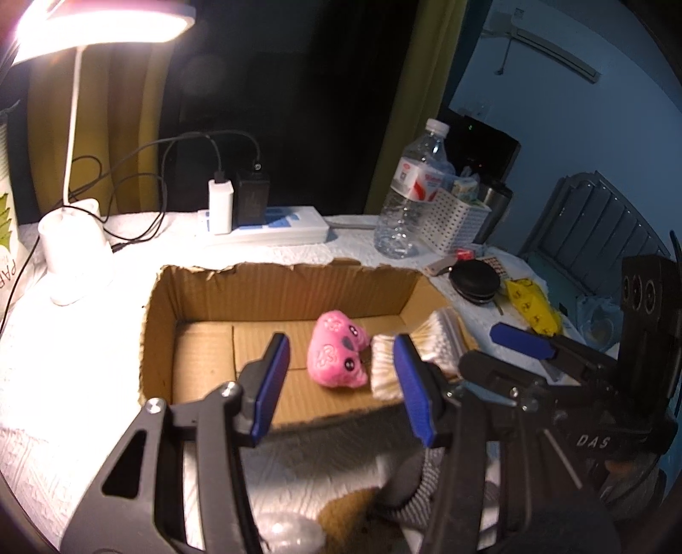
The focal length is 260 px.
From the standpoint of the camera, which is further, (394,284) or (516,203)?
(516,203)

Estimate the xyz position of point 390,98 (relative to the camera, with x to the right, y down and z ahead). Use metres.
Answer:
(0.185, -0.634, 0.771)

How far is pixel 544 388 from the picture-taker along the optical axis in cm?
9.1

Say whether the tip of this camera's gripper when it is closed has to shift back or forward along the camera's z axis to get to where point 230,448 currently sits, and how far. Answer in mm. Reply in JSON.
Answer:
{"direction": "back", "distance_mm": 78}

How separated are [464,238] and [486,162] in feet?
4.669

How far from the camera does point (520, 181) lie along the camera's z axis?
1.551 m

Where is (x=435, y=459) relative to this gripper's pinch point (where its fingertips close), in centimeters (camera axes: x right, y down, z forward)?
(6.8, 9.3, 1.0)

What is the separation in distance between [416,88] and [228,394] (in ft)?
3.288

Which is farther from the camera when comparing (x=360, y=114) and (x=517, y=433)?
(x=360, y=114)

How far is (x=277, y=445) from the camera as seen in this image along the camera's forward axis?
164mm

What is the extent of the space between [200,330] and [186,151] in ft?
1.864

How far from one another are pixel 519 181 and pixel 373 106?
146.7 cm

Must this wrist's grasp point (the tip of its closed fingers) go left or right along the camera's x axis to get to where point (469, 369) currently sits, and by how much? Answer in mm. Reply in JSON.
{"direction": "right", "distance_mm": 75}

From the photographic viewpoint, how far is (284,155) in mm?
755

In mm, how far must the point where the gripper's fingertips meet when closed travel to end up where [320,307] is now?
132

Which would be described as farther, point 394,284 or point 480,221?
point 480,221

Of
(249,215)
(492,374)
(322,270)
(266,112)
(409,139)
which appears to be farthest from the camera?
(409,139)

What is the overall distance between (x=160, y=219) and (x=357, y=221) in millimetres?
332

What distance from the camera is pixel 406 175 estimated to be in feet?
1.118

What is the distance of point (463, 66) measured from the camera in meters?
1.066

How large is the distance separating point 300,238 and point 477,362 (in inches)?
11.56

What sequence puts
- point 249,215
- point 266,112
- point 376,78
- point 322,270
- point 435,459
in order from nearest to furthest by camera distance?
1. point 435,459
2. point 322,270
3. point 249,215
4. point 266,112
5. point 376,78

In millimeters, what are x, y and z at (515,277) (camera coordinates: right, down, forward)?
(342, 4, 426)

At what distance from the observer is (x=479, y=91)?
1426mm

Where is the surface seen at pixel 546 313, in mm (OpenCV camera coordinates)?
(352, 65, 338)

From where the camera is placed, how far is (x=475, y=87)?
1421 mm

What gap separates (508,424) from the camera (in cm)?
6.2
